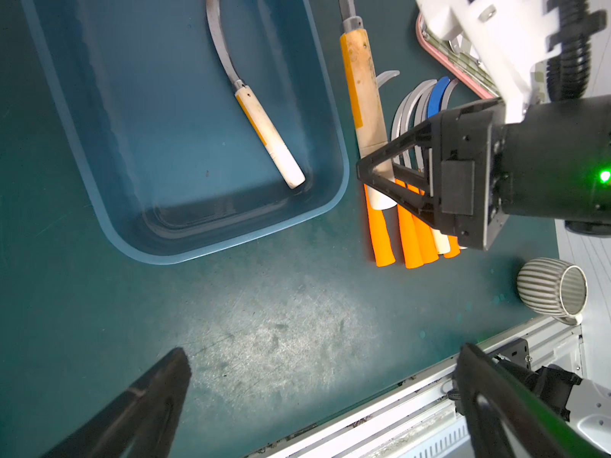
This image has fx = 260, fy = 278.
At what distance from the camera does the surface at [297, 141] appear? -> 13.7 inches.
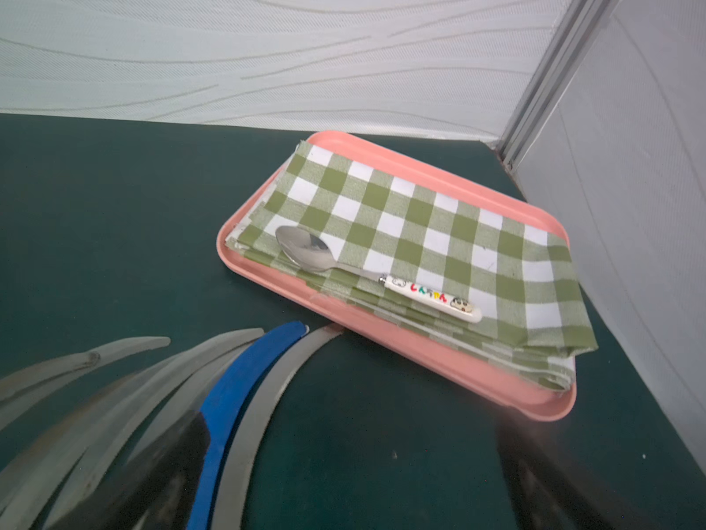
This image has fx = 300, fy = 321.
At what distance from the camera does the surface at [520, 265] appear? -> 12.0 inches.
